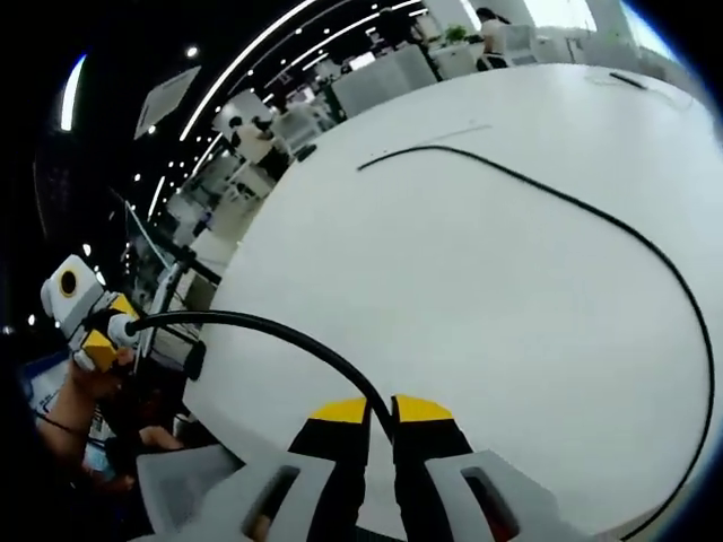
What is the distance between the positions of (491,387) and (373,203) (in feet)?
1.023

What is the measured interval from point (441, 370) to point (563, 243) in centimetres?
16.5

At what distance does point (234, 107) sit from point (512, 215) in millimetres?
6433

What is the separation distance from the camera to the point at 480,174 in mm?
278

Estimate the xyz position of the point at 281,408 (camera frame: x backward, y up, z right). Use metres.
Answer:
(-0.240, -0.150, -0.107)

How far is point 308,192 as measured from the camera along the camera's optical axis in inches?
22.35

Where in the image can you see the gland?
[116,328]

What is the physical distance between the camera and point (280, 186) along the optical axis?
0.781m

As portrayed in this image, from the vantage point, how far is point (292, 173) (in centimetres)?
81.4

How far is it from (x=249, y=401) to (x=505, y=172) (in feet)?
1.543

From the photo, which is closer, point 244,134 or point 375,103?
point 375,103

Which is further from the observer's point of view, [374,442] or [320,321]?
[320,321]

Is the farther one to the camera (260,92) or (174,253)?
(260,92)

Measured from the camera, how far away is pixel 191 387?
0.398 meters

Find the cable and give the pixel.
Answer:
(284, 328)

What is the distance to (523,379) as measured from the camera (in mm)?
138

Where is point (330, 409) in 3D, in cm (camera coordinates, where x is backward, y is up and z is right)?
(-8.5, -5.1, -1.7)

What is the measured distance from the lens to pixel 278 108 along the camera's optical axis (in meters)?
2.328

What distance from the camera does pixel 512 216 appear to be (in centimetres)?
21.8
